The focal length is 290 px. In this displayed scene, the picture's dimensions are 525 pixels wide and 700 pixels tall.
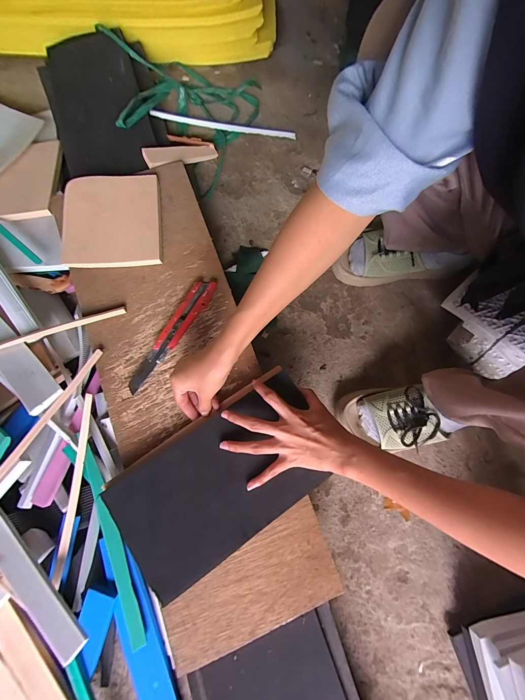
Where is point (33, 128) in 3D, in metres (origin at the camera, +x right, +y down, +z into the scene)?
(-0.426, -0.411, 0.543)

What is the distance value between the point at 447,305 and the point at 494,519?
32.3 cm

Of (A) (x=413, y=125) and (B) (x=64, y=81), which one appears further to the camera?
(B) (x=64, y=81)

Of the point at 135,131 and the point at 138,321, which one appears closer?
the point at 138,321

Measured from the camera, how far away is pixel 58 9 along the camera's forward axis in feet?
1.822

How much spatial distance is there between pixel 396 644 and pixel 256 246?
26.60 inches

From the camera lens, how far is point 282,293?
0.309 m

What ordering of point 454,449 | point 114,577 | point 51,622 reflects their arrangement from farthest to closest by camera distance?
1. point 454,449
2. point 114,577
3. point 51,622

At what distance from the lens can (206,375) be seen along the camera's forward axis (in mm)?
346

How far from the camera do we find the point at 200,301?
44.9 cm

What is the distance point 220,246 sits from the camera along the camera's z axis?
0.552 meters

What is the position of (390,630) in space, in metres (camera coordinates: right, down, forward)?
(0.188, 0.411, 0.429)

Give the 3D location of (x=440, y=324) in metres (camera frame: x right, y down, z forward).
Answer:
(0.329, -0.047, 0.541)

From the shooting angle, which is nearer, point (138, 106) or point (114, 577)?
point (114, 577)

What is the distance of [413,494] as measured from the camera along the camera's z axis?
28.8 cm

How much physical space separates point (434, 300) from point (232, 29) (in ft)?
2.231

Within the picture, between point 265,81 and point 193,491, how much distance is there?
0.824 meters

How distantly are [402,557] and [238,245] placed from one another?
592mm

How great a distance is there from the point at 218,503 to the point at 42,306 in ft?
1.398

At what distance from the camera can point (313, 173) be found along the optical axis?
1.993ft

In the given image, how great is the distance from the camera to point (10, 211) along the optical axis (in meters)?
0.481

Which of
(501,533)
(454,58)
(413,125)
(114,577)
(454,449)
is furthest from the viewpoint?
(454,449)

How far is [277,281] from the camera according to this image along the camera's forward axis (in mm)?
298
